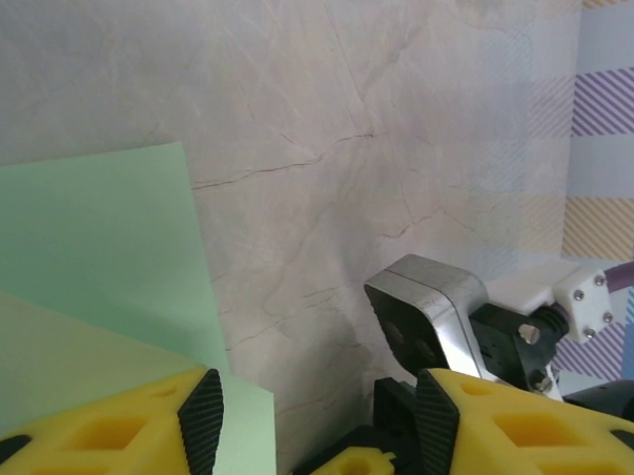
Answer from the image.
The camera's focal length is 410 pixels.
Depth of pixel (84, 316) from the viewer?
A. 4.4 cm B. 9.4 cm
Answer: B
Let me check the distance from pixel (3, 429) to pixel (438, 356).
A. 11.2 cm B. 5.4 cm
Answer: A
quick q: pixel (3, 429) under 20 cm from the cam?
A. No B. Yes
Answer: B
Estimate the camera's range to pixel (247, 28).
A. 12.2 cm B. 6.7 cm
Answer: A
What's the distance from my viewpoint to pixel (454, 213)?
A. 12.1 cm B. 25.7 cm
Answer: B
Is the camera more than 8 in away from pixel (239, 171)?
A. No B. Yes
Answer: A
